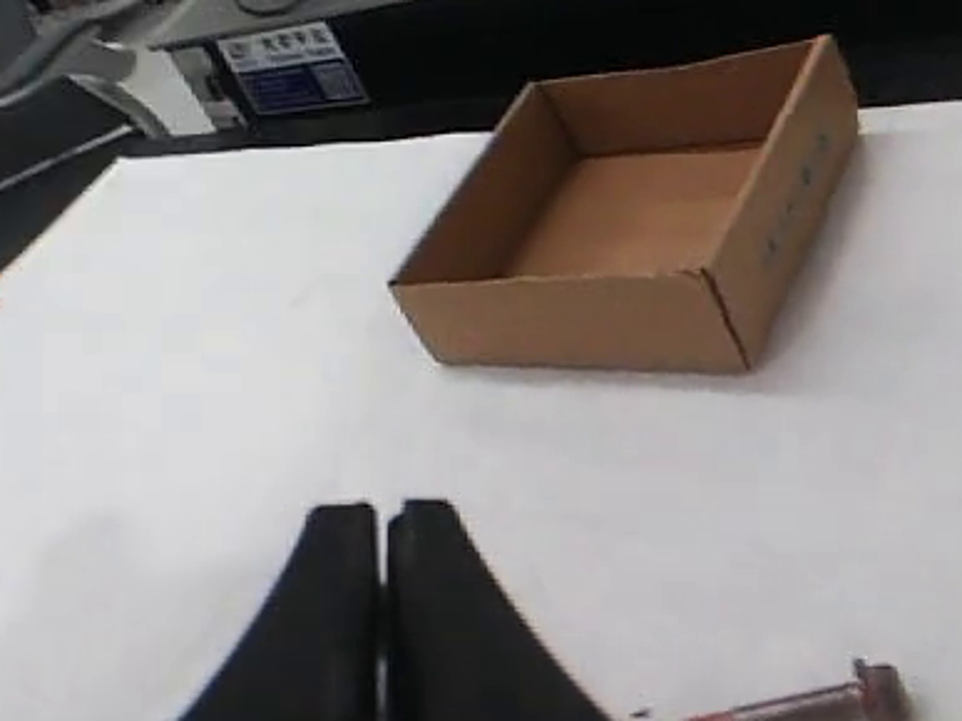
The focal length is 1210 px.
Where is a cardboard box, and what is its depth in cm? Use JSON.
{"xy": [635, 220], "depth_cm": 55.5}
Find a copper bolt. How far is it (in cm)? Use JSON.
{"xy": [876, 697], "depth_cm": 31.9}
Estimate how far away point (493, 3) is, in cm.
73.7
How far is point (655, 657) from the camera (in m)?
0.374
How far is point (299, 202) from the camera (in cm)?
74.1
